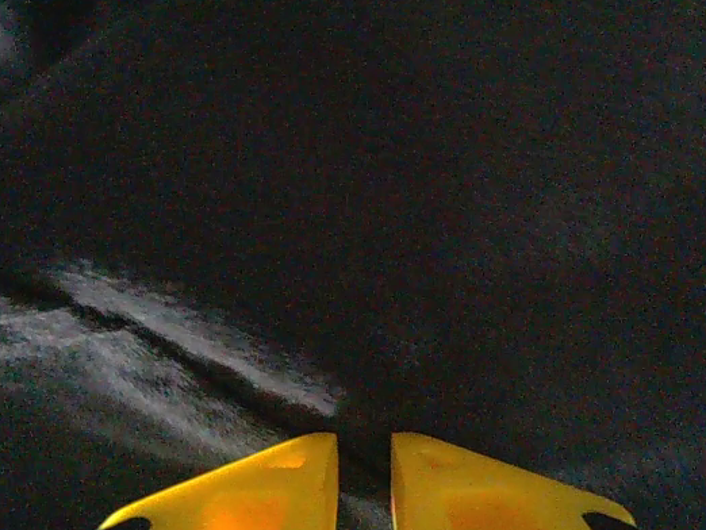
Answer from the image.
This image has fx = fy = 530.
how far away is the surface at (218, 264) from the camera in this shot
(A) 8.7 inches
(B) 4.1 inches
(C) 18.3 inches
(B)
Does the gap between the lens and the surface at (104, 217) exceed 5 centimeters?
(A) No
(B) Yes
(B)
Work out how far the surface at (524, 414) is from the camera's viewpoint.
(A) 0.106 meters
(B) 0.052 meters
(A)
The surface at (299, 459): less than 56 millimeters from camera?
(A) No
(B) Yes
(A)
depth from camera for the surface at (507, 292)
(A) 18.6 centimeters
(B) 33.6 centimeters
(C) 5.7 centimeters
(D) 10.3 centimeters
(D)
